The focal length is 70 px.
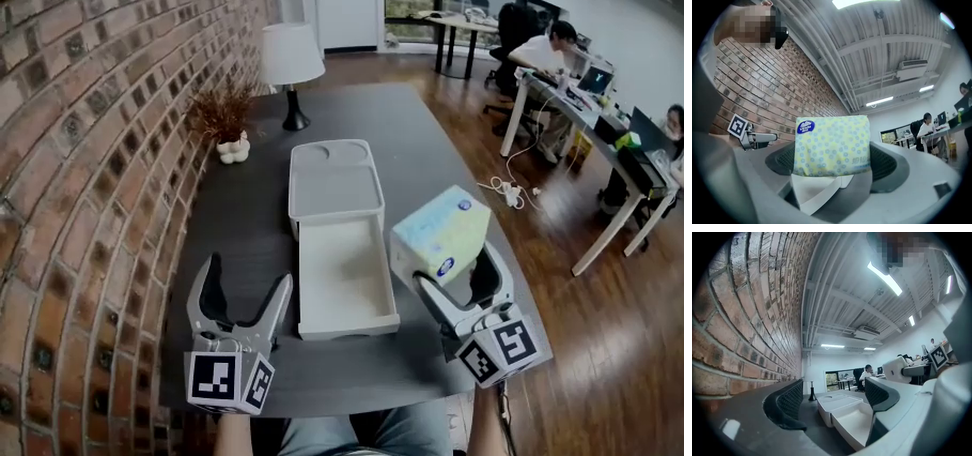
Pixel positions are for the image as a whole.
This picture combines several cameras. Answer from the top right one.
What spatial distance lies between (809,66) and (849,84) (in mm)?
1296

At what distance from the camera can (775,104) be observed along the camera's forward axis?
18.08 inches

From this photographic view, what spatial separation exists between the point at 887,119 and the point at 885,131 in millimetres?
608

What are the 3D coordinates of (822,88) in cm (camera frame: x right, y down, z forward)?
(-20.1, -47.0, 132.6)

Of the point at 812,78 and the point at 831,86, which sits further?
the point at 831,86

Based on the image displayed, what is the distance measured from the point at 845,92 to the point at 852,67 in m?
0.898

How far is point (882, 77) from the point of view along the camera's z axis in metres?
1.642

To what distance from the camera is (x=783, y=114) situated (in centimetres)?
50.7

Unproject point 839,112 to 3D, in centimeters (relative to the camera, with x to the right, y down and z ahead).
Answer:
(22.0, 4.5, 194.4)

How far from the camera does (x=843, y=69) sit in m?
1.492

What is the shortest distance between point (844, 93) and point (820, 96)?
130.1 centimetres

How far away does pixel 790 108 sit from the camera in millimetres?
595

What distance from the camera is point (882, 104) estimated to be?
2.999m

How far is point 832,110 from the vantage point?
150.7 centimetres

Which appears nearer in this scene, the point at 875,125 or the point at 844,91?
the point at 844,91

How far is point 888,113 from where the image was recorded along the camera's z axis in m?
3.009

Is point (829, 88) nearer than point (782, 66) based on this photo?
No
